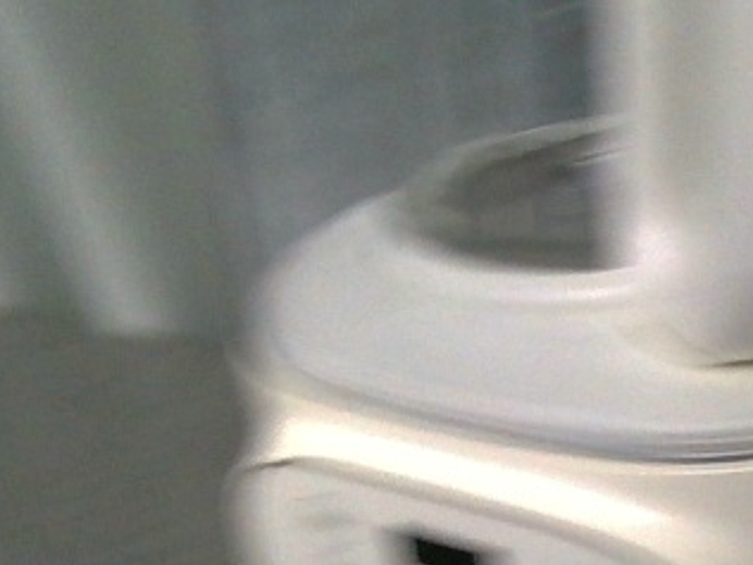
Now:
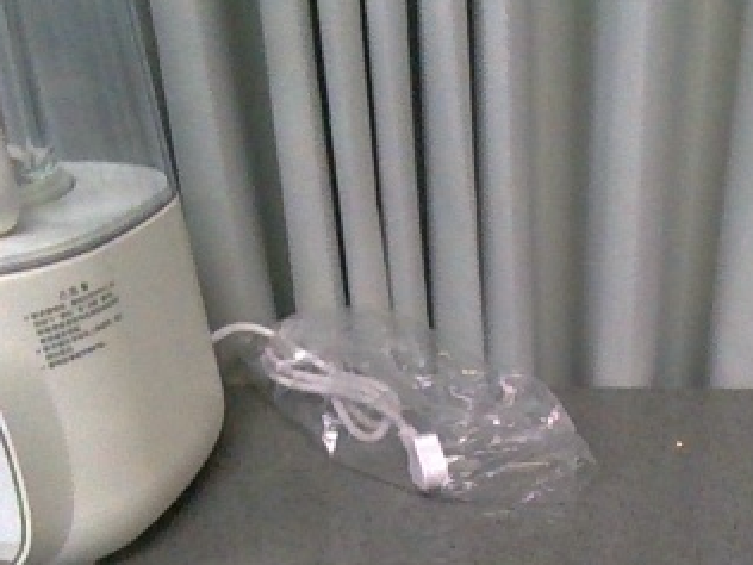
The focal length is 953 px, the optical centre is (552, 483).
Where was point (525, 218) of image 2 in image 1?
out of view
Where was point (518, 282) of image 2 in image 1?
out of view
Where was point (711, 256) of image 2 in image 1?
out of view
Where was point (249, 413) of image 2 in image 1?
out of view
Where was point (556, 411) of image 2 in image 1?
out of view
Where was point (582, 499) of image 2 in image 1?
out of view
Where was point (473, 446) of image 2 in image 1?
out of view
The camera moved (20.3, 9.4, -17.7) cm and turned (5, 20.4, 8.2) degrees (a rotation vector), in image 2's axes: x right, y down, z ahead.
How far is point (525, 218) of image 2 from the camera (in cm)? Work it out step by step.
Match in image 1: out of view, so can't triangulate
Estimated depth ≈ 62.5 cm
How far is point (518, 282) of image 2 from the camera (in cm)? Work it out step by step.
Match in image 1: out of view, so can't triangulate
Estimated depth ≈ 64.7 cm
